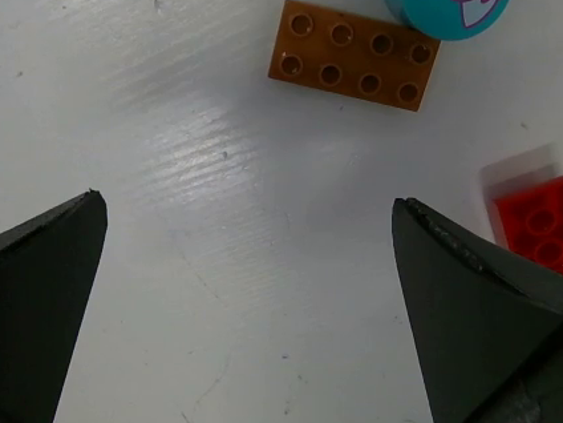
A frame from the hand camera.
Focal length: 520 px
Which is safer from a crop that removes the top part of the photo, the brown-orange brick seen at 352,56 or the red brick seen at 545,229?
The red brick
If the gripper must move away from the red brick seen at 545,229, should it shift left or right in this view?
Left
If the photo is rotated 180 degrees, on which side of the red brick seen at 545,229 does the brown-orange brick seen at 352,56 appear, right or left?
Right
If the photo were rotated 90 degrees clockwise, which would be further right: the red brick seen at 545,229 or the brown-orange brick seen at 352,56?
The brown-orange brick
